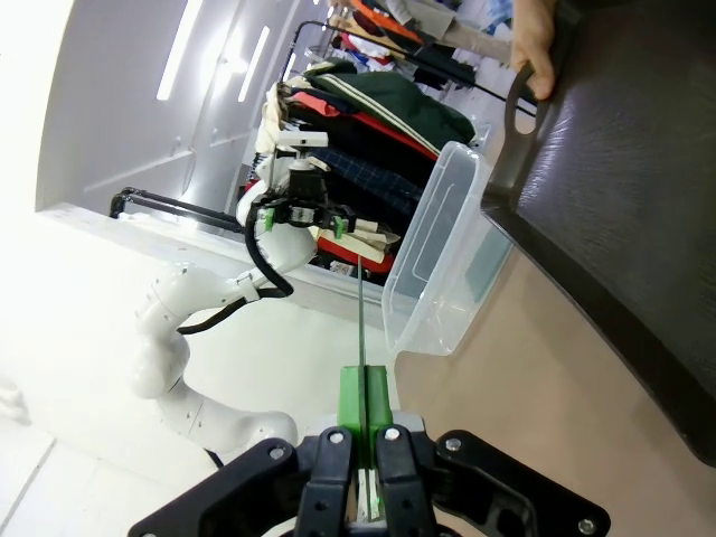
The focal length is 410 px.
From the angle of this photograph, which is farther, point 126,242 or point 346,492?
point 126,242

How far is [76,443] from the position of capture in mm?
2284

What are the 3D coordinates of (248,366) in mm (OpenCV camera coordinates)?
(-560, 454, 1970)

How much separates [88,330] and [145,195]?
827 millimetres

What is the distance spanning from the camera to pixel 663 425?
0.225 metres

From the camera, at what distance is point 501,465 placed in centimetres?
9.7

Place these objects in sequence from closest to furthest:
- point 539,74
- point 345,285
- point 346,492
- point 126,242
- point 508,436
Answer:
1. point 346,492
2. point 539,74
3. point 508,436
4. point 126,242
5. point 345,285

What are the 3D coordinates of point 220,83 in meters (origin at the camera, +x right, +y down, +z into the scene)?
(-1.500, -2.112, 3.864)

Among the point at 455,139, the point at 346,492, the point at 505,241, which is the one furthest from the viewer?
the point at 455,139

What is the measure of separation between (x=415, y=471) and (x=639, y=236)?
23.8 centimetres

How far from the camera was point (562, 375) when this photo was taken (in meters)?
0.370

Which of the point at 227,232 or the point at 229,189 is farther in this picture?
the point at 229,189

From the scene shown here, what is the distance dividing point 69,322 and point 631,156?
2.492 meters

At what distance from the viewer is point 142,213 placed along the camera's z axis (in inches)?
81.13

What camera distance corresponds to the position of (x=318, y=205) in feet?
1.888

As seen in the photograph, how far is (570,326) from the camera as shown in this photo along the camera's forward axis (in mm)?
382

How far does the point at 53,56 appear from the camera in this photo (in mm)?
1303

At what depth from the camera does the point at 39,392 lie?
2096 millimetres

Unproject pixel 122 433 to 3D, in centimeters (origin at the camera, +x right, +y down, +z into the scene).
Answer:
(-156.1, 103.1, 220.4)

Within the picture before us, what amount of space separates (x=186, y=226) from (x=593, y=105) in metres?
2.174

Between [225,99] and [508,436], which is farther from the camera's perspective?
[225,99]

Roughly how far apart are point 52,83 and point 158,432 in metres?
2.086

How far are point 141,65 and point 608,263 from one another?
287.1cm
